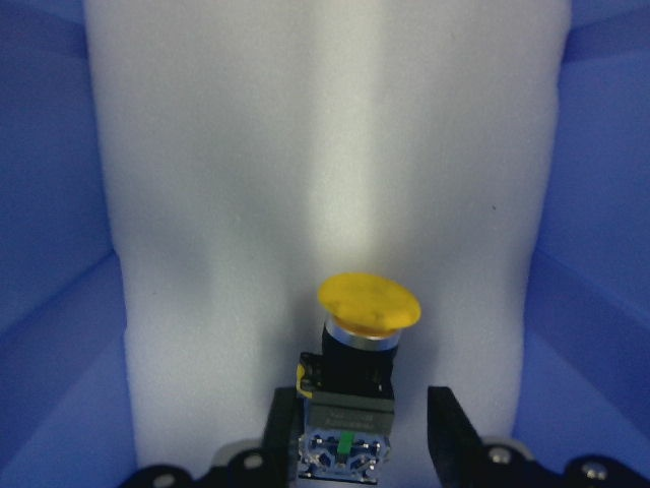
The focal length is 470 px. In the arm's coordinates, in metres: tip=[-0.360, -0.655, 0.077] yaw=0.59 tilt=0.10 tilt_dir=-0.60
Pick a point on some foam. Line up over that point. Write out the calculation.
Foam: at (291, 144)
Where the gripper would land: (357, 390)
Gap right in the picture: about -0.021 m
Gap up in the picture: about 0.090 m
Picture right, in the arm's axes = (cos(yaw), sin(yaw)) = (cos(0.59), sin(0.59)) = (0.831, 0.556)
Picture up, in the arm's axes = (-sin(yaw), cos(yaw)) = (-0.556, 0.831)
Move = gap right * picture right + gap up * picture up = -0.021 * (0.831, 0.556) + 0.090 * (-0.556, 0.831) = (-0.067, 0.063) m
Goal = tip + move = (-0.360, -0.655) + (-0.067, 0.063) = (-0.427, -0.592) m
Length of the move = sqrt((-0.067)^2 + 0.063^2) = 0.092 m
Lined up to begin with (within 0.02 m)? 0.092 >= 0.02, so no
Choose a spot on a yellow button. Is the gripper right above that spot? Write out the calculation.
Yellow button: at (371, 305)
Where the gripper would land: (357, 390)
Gap right in the picture: about 0.007 m
Gap up in the picture: about 0.032 m
Picture right, in the arm's axes = (cos(yaw), sin(yaw)) = (cos(0.59), sin(0.59)) = (0.831, 0.556)
Picture up, in the arm's axes = (-sin(yaw), cos(yaw)) = (-0.556, 0.831)
Move = gap right * picture right + gap up * picture up = 0.007 * (0.831, 0.556) + 0.032 * (-0.556, 0.831) = (-0.012, 0.030) m
Goal = tip + move = (-0.360, -0.655) + (-0.012, 0.030) = (-0.372, -0.625) m
Length of the move = sqrt((-0.012)^2 + 0.030^2) = 0.032 m
Lined up (within 0.02 m)? 0.032 >= 0.02, so no
